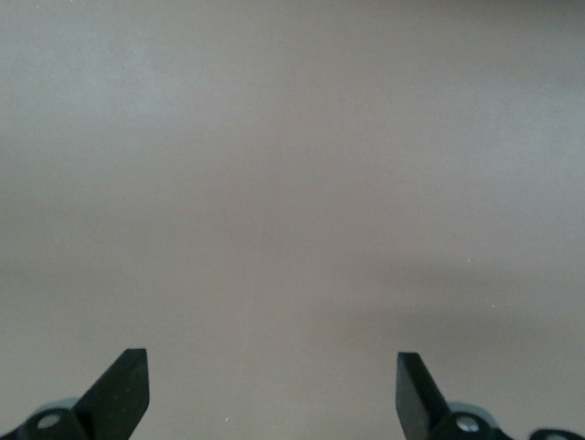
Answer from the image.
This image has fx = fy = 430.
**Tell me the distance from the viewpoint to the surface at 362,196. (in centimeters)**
59 centimeters

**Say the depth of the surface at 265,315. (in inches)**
24 inches

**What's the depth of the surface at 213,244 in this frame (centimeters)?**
60 centimeters

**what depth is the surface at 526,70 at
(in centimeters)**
56 centimeters

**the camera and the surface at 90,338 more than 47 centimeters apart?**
Yes

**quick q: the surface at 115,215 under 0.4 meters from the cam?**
No

